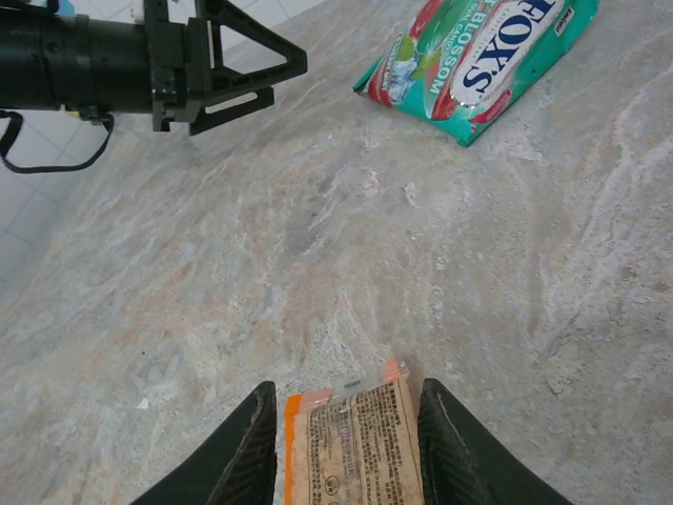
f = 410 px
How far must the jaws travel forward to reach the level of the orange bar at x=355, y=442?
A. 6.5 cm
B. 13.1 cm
A
